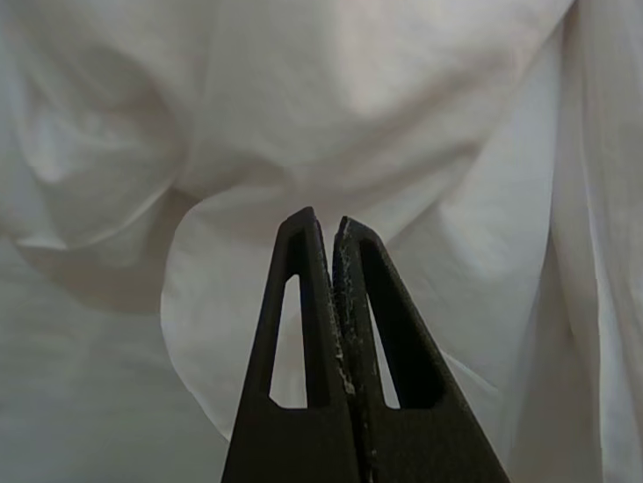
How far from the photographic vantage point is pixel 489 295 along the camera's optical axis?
26.5 centimetres

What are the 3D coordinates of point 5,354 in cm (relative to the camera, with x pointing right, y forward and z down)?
(-17.3, 29.9, 6.2)

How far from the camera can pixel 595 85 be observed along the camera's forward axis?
21.1 cm

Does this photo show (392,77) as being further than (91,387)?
No

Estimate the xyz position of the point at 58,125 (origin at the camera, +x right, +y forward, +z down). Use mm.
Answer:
(-80, 170, -35)

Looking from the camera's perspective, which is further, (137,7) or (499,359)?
(499,359)

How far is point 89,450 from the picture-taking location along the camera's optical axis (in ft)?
1.093

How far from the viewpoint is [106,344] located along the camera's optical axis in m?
0.288

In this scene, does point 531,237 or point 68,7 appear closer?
point 68,7

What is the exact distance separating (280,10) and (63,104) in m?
0.074

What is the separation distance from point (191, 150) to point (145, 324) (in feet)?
0.454

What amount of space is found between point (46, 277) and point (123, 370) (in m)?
0.064

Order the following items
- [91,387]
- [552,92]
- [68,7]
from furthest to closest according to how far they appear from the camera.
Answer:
[91,387] > [552,92] > [68,7]

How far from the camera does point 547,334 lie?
0.265 m

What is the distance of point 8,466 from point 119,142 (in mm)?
286

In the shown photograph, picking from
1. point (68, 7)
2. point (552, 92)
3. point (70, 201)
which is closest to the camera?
point (68, 7)

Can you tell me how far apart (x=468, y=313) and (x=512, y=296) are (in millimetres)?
21

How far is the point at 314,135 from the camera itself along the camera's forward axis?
0.504ft

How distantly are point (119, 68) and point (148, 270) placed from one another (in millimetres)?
128

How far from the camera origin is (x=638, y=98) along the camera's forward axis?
194 mm

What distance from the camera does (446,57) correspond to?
0.158 m

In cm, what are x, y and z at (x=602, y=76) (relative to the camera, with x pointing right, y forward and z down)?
(9.8, 20.7, -5.8)

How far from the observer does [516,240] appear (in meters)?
0.267
